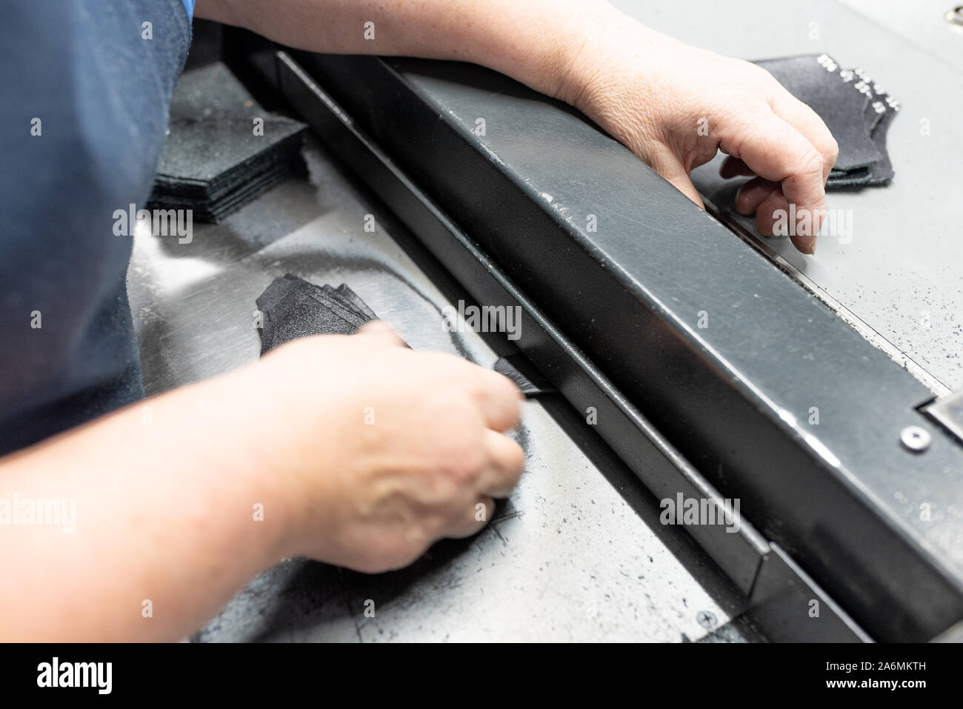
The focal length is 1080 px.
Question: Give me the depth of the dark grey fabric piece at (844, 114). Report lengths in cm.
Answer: Roughly 45.7 centimeters.

